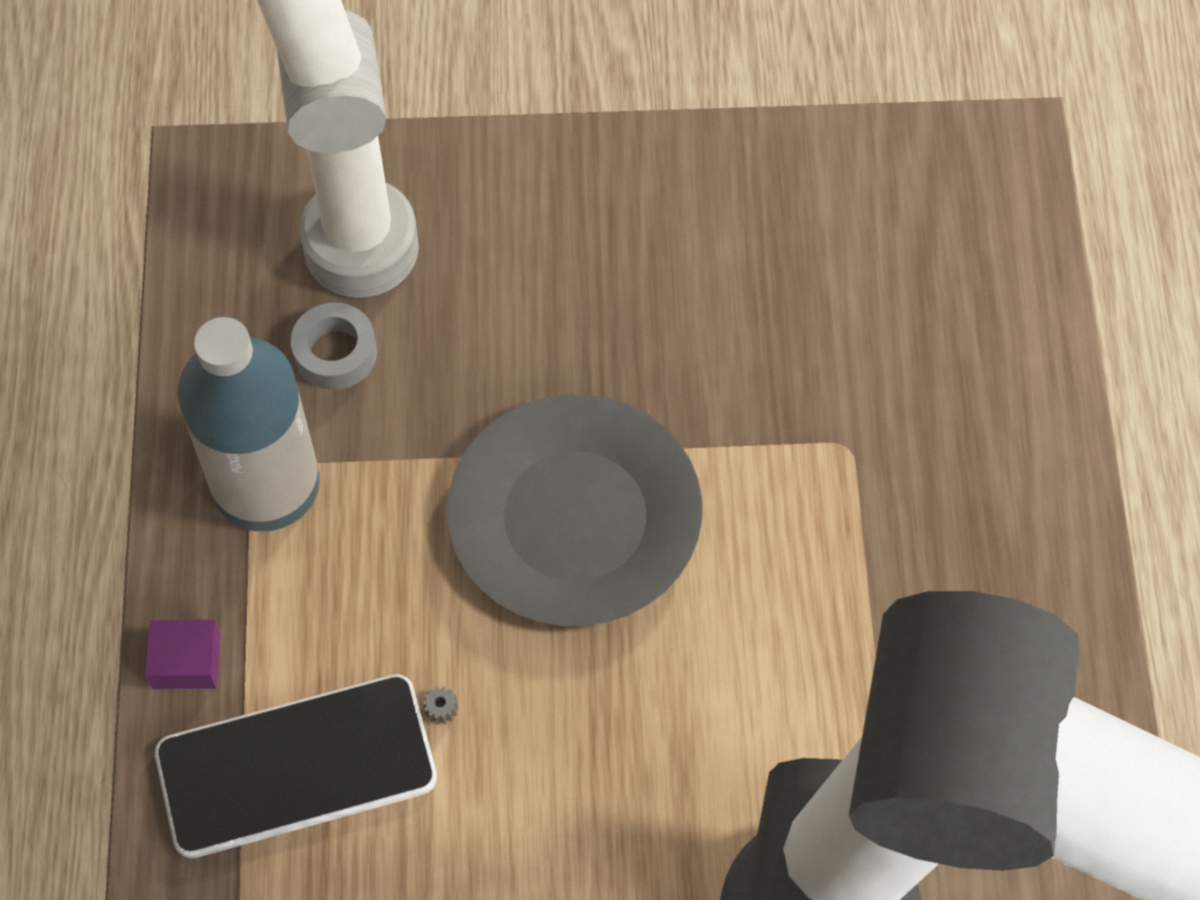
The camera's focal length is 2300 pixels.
What's the distance from my viewpoint to the gear located at (438, 699)?
approximately 1.4 m
Please report the distance between the lens and the spot at (121, 481).
approximately 2.2 m
Find the depth of the bottle located at (248, 427).
approximately 1.3 m
Distance of the spot at (272, 108) from the lens?
approximately 2.4 m
Where along the depth axis is the spot at (186, 804), counting from the camera?
approximately 1.3 m
